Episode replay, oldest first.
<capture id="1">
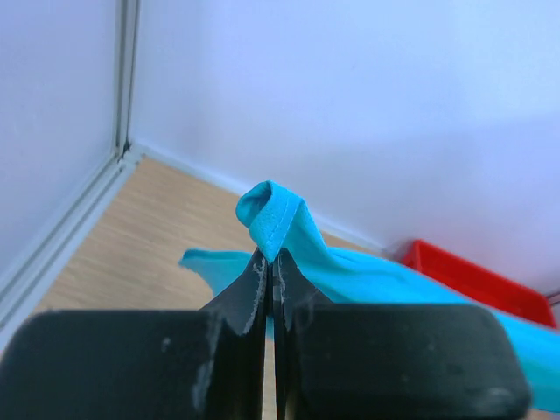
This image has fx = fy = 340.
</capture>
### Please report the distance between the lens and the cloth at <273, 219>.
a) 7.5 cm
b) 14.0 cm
b)

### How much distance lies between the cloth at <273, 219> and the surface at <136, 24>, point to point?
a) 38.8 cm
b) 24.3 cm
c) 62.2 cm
c)

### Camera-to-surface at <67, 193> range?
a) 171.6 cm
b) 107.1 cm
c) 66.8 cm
c)

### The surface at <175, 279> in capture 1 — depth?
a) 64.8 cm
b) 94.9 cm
a)

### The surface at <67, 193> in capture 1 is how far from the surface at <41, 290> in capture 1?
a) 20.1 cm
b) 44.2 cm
a)

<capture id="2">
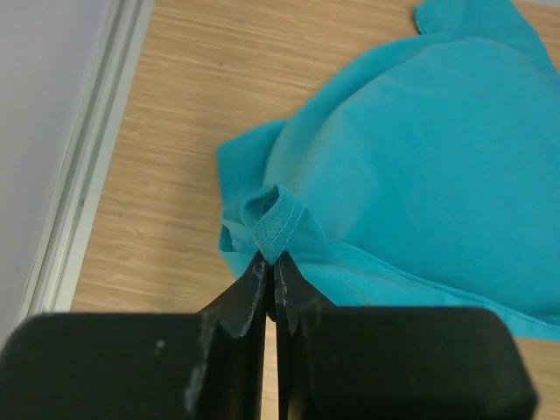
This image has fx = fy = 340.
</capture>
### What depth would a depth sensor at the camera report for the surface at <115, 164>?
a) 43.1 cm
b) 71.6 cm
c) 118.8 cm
a)

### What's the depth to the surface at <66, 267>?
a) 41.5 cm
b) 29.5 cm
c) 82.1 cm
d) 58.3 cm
a)

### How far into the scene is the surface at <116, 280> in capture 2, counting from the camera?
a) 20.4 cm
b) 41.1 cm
b)

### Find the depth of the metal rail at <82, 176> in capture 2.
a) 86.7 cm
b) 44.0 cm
b)

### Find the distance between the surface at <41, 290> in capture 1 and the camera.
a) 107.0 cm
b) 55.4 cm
b)

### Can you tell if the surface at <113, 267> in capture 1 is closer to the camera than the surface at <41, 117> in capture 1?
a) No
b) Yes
a)

